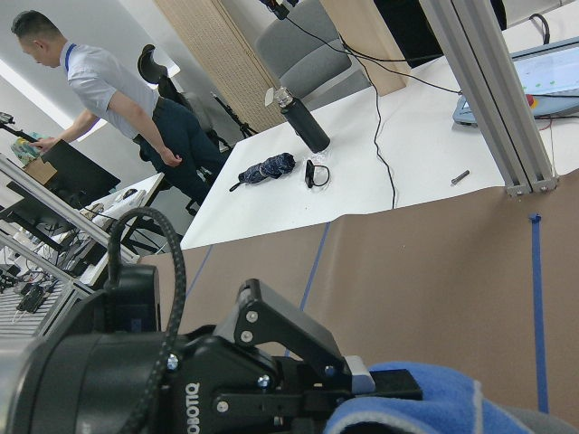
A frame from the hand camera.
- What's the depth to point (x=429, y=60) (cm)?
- 135.3 cm or so.
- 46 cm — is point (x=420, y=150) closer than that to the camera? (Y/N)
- N.
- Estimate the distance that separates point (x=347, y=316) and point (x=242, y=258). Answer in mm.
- Approximately 390 mm.
